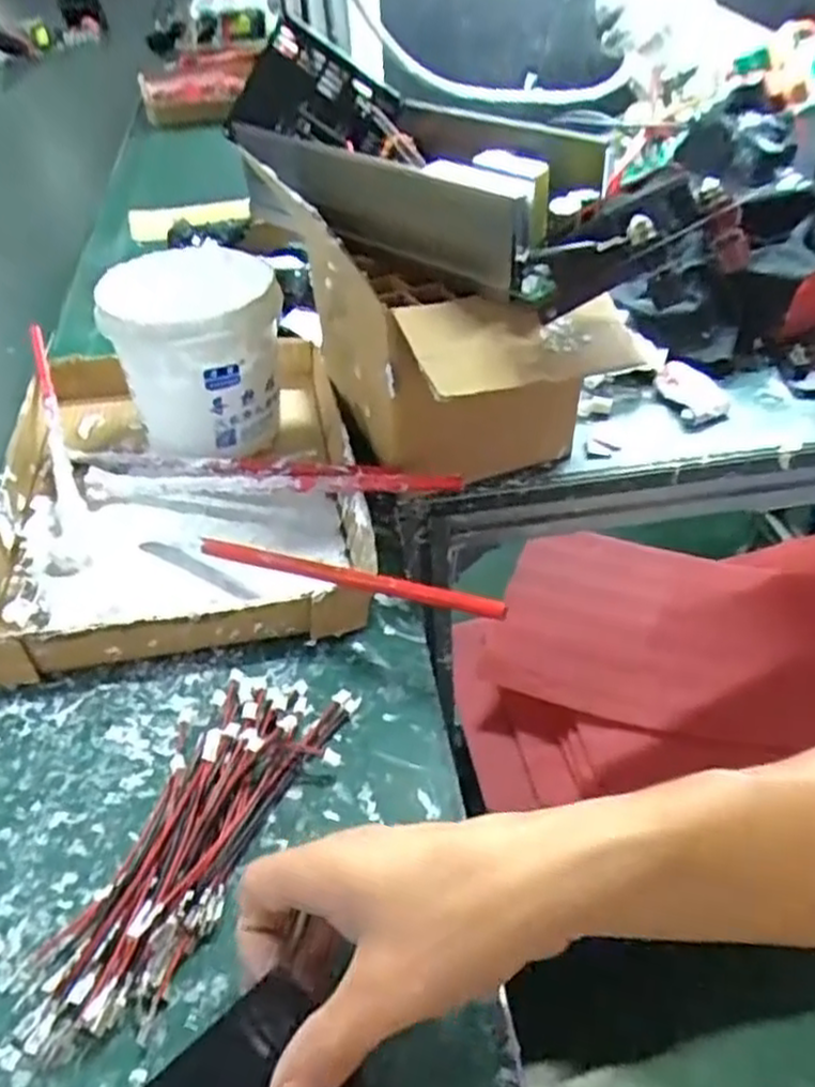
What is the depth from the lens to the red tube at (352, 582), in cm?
45.2
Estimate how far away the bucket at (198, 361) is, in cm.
59.3
